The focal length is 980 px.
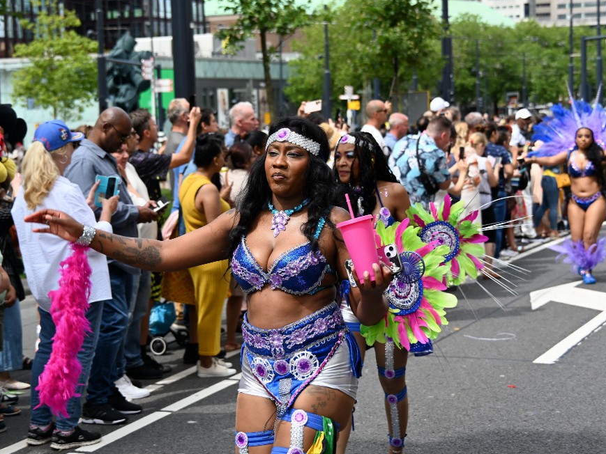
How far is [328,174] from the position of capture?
423 cm

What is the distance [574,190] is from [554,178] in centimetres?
493

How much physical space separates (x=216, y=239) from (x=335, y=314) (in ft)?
2.05

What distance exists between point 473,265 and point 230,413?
86.7 inches

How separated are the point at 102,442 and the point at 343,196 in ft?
9.06

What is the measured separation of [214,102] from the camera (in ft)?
251

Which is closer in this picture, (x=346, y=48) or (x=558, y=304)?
(x=558, y=304)

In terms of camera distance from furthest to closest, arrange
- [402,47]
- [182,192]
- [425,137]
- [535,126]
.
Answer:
[402,47] → [535,126] → [425,137] → [182,192]

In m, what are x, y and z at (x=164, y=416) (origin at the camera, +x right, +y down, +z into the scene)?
(-0.96, 1.32, 6.81)

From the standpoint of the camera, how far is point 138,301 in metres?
7.78

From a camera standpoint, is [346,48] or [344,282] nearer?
[344,282]

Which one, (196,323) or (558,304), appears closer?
(196,323)

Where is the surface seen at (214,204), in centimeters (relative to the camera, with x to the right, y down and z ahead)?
(-71, -18, 783)

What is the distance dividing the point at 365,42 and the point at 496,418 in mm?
22531

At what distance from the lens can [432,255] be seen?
4.77m

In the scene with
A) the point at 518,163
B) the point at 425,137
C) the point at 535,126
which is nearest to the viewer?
the point at 425,137

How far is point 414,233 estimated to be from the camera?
15.2 feet

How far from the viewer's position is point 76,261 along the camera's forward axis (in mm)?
5194

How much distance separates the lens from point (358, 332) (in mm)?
5686

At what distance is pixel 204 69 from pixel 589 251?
64.5m

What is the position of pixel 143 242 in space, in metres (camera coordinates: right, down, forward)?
(-0.70, 0.07, 4.33)

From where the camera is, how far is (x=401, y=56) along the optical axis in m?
24.9

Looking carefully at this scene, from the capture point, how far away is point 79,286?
5.40 m
